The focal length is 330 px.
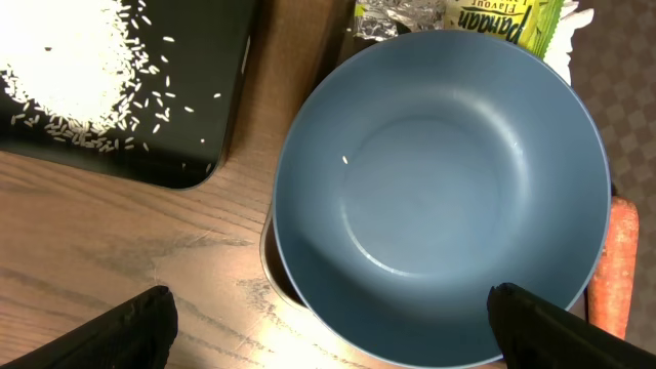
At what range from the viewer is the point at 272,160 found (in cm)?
24.0

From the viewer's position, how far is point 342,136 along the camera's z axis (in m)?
0.23

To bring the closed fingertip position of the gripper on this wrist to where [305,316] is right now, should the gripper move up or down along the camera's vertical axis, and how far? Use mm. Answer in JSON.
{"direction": "down", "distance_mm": 64}

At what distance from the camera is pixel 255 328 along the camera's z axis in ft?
0.81

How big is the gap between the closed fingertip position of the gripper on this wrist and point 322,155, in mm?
140

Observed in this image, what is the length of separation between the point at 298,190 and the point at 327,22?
0.399 ft

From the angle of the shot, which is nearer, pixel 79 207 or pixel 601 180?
pixel 601 180

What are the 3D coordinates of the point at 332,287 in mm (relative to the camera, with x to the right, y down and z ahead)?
(1, 67, 218)

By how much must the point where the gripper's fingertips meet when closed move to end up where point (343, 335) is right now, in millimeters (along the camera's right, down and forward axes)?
(9, 55, 100)

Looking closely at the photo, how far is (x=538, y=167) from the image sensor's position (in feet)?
0.75

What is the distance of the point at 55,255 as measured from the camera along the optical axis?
239 millimetres

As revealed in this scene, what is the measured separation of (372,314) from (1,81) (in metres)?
0.30

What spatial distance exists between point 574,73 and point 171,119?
29.4cm

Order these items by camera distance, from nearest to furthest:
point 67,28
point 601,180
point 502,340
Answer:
point 502,340
point 601,180
point 67,28

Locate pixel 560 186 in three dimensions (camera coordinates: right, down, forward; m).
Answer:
(0.151, 0.000, 0.218)

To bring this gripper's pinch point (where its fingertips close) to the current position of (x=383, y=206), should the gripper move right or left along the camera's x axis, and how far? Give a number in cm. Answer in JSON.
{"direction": "right", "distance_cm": 3.9}

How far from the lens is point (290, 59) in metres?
0.24

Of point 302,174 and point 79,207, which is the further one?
point 79,207

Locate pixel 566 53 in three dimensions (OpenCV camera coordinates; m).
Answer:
(0.158, -0.088, 0.221)

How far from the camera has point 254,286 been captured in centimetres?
24.5

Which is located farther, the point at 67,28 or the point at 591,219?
the point at 67,28

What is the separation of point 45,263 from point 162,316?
217mm

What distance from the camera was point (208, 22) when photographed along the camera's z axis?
231 millimetres

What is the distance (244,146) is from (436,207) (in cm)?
14.5

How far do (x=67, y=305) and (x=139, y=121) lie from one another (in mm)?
146

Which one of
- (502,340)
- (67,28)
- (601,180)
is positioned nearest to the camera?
(502,340)

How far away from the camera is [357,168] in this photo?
0.24 metres
